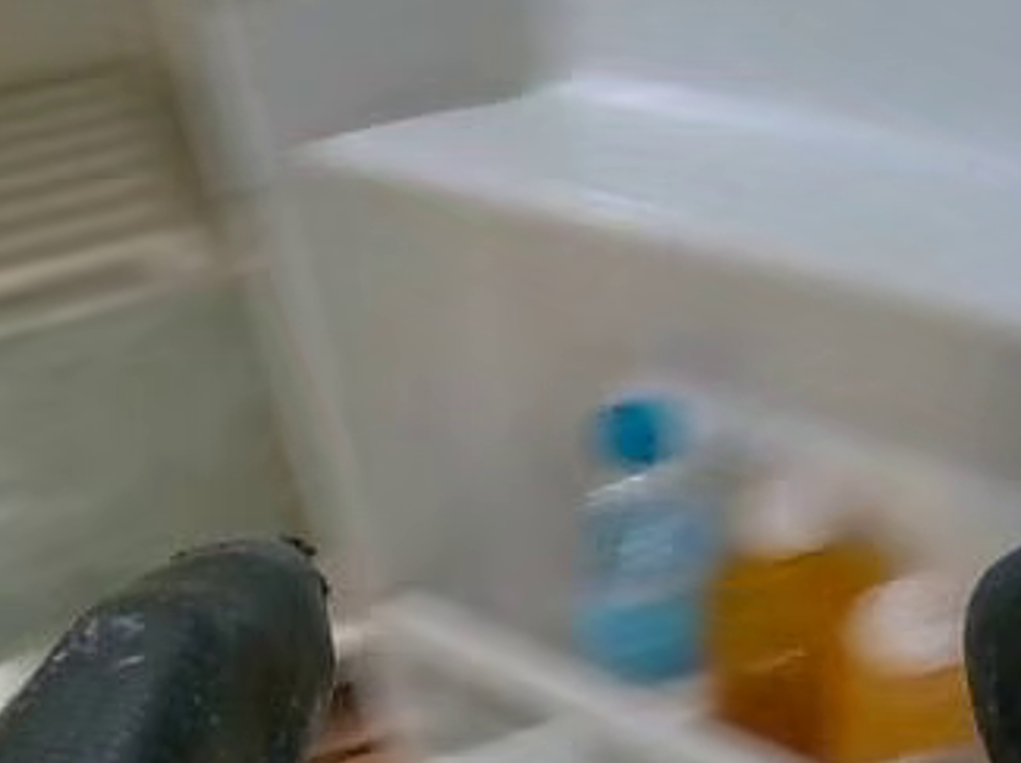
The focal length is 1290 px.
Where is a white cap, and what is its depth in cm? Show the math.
Pixel: (903, 626)
Endpoints: (904, 579), (904, 670)
Size in pixels = 670 - 579 = 91 px
Real size: about 3.1 cm
Distance from the camera = focal length * real size / size in pixels = 1290 * 3.1 / 91 = 43.9 cm
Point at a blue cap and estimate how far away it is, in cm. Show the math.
Pixel: (639, 428)
Endpoints: (595, 431), (680, 431)
Size in pixels = 680 - 595 = 85 px
Real size: about 3.1 cm
Distance from the camera = focal length * real size / size in pixels = 1290 * 3.1 / 85 = 47.0 cm
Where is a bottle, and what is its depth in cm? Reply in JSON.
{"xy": [651, 532], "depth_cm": 47.9}
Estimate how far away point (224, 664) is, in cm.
7.5
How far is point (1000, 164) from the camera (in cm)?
34.5
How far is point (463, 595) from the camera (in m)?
0.541
